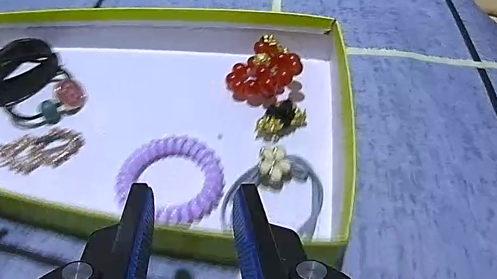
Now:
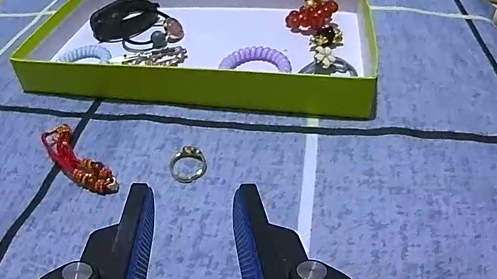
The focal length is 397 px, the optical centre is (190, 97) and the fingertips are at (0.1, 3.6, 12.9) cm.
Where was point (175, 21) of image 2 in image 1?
[73, 83]
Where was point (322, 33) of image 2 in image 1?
[276, 114]
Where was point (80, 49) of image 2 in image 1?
out of view
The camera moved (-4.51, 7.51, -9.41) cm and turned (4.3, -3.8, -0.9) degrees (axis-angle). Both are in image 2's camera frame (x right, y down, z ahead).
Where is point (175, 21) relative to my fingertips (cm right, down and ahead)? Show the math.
Match in image 1: (73, 83)
Lens distortion: small
Corrected for the turn = (73, 83) rotated by (-4.3, 3.8, 0.9) degrees = (101, 111)
Shift in y = 111 - 21 = 90 px
Pixels from centre = 111 - 97 = 14 px
Depth = (focal length * move down - pixels from centre * move ahead) / shift = (397 * 7.51 - 14 * (-9.41)) / 90 = (2981.47 - (-131.74)) / 90 = 3113.21 / 90 = 34.6 cm
Right of the camera ~ -1.3 cm
Down from the camera ~ -6.8 cm
Offset = (right, down, depth) - fingertips = (-1.3, -6.8, 34.6) - (0.1, 3.6, 12.9) = (-1.4, -10.4, 21.7) cm
Between the fingers? no
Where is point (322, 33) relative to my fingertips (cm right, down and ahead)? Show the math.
Match in image 1: (276, 114)
Lens distortion: small
Corrected for the turn = (276, 114) rotated by (-4.3, 3.8, 0.9) degrees = (304, 146)
Shift in y = 146 - 33 = 113 px
Pixels from centre = 146 - 97 = 49 px
Depth = (focal length * move down - pixels from centre * move ahead) / shift = (397 * 7.51 - 49 * (-9.41)) / 113 = (2981.47 - (-461.09)) / 113 = 3442.56 / 113 = 30.5 cm
Right of the camera ~ 10.6 cm
Down from the camera ~ -5.2 cm
Offset = (right, down, depth) - fingertips = (10.6, -5.2, 30.5) - (0.1, 3.6, 12.9) = (10.5, -8.8, 17.6) cm
Between the fingers? no
